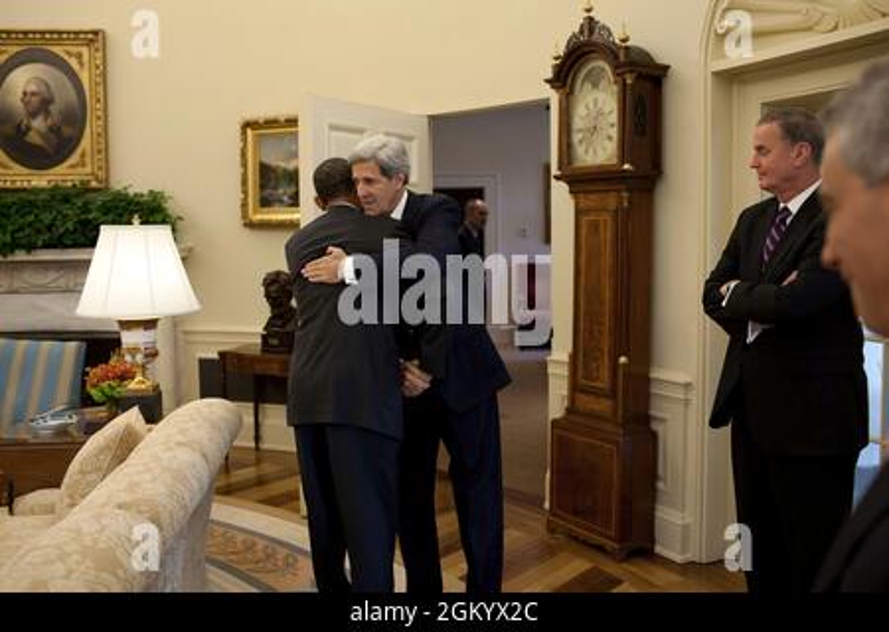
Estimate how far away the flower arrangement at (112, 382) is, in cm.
350.6
